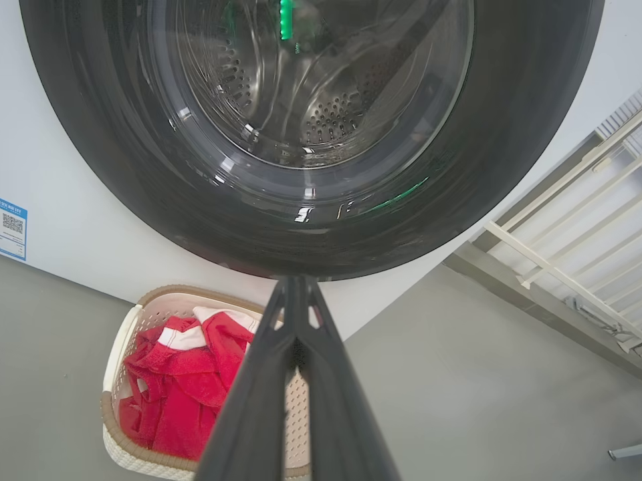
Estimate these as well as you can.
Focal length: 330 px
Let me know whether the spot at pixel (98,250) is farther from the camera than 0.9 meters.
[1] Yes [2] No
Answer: 2
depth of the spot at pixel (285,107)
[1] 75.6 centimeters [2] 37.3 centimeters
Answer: 2
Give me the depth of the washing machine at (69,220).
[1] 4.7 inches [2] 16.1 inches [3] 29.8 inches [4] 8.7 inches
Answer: 2
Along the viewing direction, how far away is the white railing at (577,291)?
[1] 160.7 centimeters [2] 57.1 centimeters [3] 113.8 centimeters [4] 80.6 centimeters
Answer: 1
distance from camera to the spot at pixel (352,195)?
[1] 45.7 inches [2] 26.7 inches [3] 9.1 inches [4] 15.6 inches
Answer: 4
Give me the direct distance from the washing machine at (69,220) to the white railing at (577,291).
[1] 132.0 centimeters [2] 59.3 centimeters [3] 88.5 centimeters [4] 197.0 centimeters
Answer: 4
